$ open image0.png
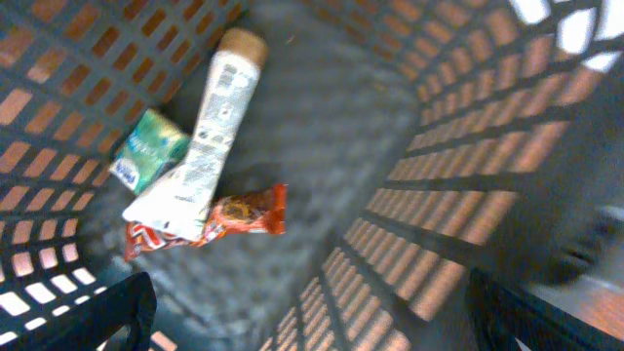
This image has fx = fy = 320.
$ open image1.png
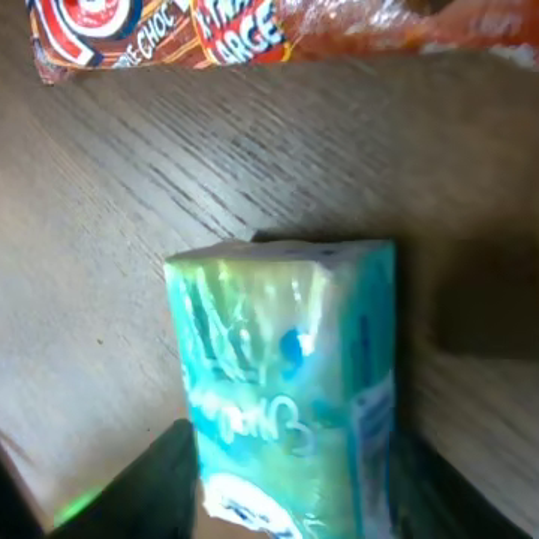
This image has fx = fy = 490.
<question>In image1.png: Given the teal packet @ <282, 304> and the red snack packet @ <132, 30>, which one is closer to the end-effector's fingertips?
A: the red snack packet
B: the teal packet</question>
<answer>B</answer>
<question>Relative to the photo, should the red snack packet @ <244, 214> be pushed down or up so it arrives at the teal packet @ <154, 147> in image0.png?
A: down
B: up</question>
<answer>B</answer>
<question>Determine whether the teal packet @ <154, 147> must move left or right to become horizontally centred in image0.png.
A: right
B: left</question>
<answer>A</answer>
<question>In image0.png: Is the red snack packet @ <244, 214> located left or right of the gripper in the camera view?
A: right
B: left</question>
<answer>B</answer>
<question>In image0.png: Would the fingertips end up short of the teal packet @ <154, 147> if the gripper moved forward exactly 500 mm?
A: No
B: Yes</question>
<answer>A</answer>
